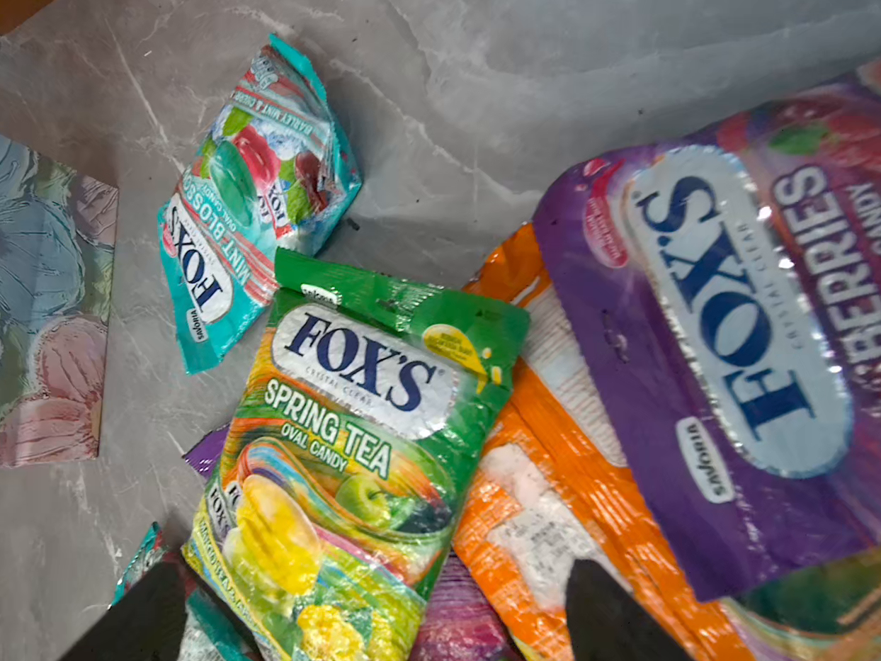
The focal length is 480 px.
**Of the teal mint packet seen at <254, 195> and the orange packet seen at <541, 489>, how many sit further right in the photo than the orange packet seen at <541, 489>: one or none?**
none

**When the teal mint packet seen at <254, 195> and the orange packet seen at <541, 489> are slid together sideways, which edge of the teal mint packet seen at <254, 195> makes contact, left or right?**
right

